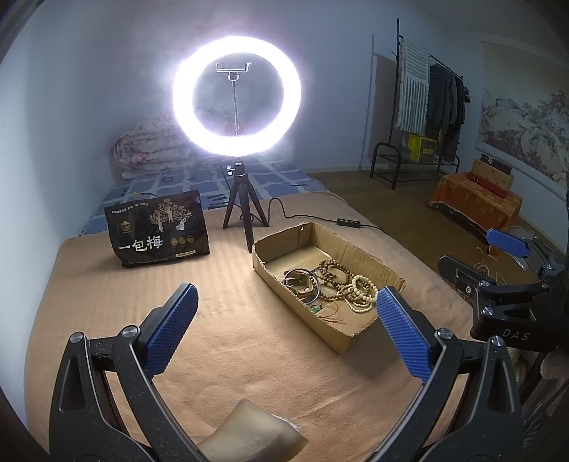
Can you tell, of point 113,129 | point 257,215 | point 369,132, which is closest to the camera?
point 257,215

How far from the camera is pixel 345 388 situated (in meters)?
0.240

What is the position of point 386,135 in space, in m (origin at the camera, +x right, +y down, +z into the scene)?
(1.157, -1.004, 2.158)

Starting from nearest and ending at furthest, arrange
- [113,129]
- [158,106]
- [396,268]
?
[396,268]
[113,129]
[158,106]

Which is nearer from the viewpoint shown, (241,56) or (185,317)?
(185,317)

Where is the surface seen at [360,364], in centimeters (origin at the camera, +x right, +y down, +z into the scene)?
(11.7, 21.5, 27.4)

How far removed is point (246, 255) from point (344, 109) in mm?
1886

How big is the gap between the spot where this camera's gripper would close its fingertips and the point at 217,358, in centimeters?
24.4

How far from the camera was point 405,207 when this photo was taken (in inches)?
59.76

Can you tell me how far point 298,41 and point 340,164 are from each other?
1277 mm

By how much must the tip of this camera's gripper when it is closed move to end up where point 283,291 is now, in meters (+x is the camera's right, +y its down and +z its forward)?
(-0.001, 0.076, 0.217)

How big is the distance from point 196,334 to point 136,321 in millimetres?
127

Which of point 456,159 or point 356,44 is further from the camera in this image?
point 456,159

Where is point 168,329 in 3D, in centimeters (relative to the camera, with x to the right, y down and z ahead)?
(-4.6, 4.2, 7.2)

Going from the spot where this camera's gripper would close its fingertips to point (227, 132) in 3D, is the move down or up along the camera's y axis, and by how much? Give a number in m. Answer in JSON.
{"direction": "up", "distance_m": 0.226}

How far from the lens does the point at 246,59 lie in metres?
0.341

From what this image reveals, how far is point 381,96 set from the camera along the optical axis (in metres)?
1.882

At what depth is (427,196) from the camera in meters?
1.745

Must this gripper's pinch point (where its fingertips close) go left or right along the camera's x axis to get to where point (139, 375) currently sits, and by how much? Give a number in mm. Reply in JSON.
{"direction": "left", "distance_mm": 41}

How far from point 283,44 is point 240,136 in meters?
1.510

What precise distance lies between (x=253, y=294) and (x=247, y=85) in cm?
153.5

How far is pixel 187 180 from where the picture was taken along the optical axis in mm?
942

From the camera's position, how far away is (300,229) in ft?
1.618

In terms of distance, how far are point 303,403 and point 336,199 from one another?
2.222 ft

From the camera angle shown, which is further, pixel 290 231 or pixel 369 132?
pixel 369 132

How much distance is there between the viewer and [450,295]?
1.241 feet

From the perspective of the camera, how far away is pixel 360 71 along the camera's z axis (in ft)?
5.446
